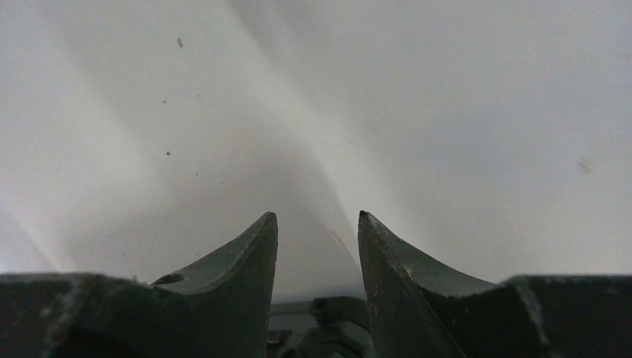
distance from camera to the spot at pixel [95, 28] - 0.237 m.
direct distance the spot at pixel [95, 28]–the spot at pixel [272, 195] - 0.182 m.
the spot at pixel [272, 195] depth - 0.227 m.
the spot at pixel [345, 58] depth estimate - 0.176 m.
proximity winner the spot at pixel [415, 293] vs the spot at pixel [285, 48] - The spot at pixel [415, 293].
